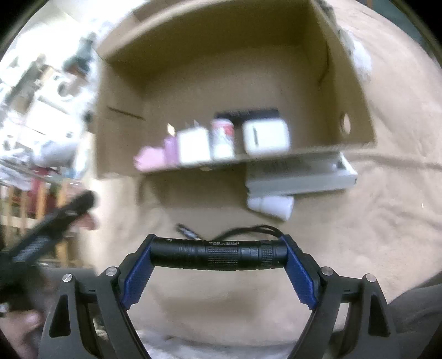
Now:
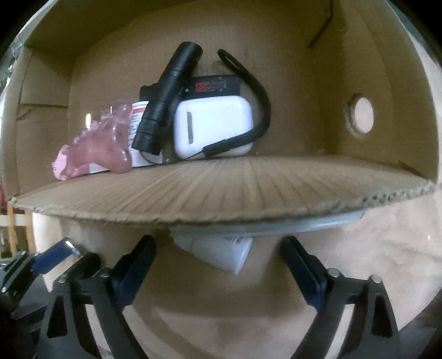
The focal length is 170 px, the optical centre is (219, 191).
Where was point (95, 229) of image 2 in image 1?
[178, 205]
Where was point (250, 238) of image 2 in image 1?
[293, 196]
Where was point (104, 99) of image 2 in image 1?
[184, 115]
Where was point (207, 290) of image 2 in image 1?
[266, 237]
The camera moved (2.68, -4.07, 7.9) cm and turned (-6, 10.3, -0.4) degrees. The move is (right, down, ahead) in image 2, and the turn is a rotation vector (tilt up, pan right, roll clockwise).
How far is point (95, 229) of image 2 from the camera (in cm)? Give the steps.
Same point in image 1: (178, 205)
Lens distortion: too large to triangulate
Depth ≈ 12.8 cm
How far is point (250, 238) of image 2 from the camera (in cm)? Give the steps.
Same point in image 1: (293, 196)
Lens distortion: too large to triangulate
Depth ≈ 10.0 cm
